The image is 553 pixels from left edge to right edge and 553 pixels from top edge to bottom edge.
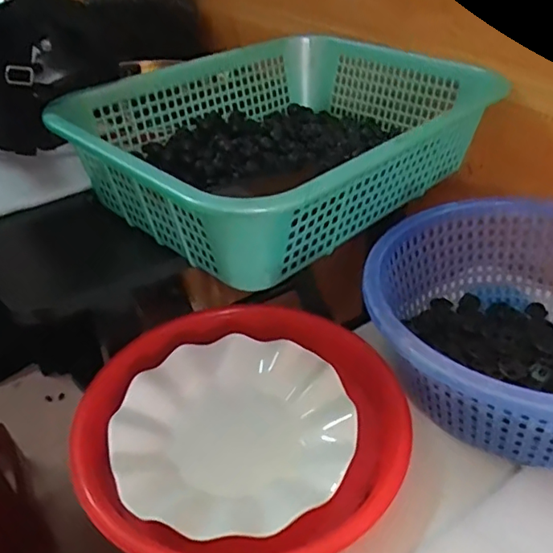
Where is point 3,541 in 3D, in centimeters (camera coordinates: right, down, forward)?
(-45.5, 44.1, 93.8)

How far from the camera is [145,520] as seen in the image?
0.373 m

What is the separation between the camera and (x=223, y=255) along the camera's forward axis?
421 mm

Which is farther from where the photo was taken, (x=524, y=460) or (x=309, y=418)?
(x=309, y=418)

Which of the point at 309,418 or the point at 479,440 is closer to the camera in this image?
the point at 479,440

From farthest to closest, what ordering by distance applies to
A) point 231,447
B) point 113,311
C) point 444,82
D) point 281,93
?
point 281,93
point 444,82
point 113,311
point 231,447

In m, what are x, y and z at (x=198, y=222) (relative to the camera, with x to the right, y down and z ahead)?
(-0.057, -0.039, 0.409)

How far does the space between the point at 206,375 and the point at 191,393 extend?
0.021 meters

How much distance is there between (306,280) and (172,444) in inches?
12.70

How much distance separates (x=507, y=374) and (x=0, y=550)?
0.904m

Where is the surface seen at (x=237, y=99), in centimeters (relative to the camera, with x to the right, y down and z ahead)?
(-4.6, -20.7, 65.9)

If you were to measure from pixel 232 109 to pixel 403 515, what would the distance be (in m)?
0.469

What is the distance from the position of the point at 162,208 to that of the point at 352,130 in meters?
0.281

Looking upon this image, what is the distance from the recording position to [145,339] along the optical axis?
1.668ft

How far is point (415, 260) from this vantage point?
0.540 meters

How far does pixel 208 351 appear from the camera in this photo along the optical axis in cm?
50.2

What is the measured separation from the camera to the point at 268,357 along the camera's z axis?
1.631ft

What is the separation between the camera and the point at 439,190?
26.08 inches

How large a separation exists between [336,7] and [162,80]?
74.0 centimetres

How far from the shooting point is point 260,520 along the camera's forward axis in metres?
0.386

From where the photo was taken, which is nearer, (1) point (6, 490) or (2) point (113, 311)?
(2) point (113, 311)

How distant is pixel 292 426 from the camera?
0.455 m

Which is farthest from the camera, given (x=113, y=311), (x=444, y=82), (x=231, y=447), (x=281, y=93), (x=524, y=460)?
(x=281, y=93)
